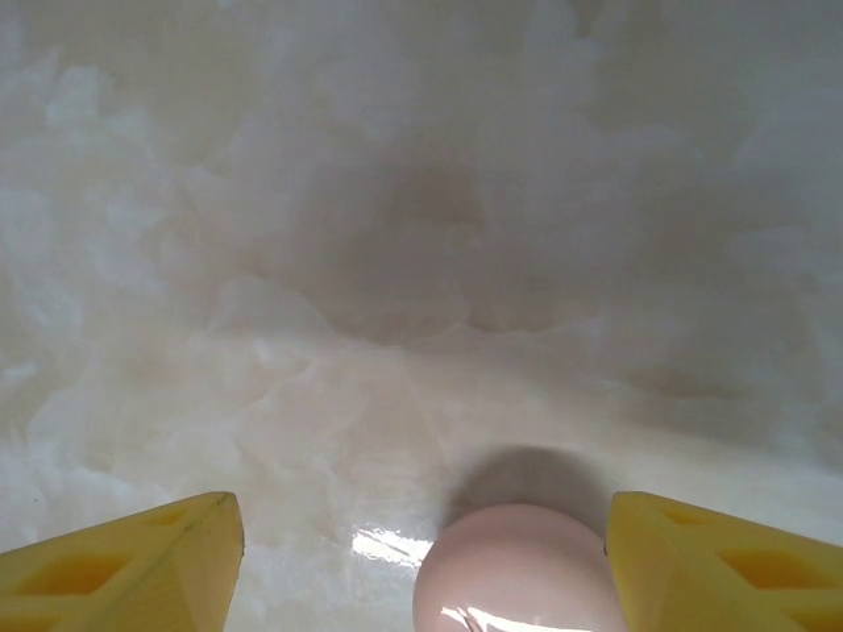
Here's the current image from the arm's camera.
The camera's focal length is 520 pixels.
(1) Need the left-right offset of the pink charging case at column 520, row 573 wrt the fingertips. Use inches. Digits only. Use signs: + is right.
Solution: 0.8
(2) Give me the depth of the pink charging case at column 520, row 573. Use inches. Digits only.
Solution: 4.2
